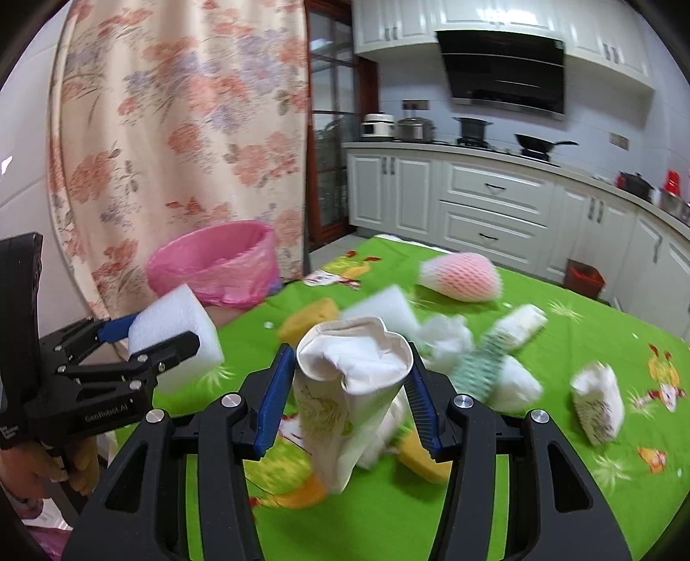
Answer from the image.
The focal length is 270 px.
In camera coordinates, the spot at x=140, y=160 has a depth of 38.5 centimeters.
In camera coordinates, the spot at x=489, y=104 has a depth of 143.5 centimeters.
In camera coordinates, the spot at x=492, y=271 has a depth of 33.5 centimeters.
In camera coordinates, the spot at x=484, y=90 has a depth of 135.3 centimeters.
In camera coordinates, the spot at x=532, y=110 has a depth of 123.3 centimeters.
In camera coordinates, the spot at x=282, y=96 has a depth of 58.2 centimeters.
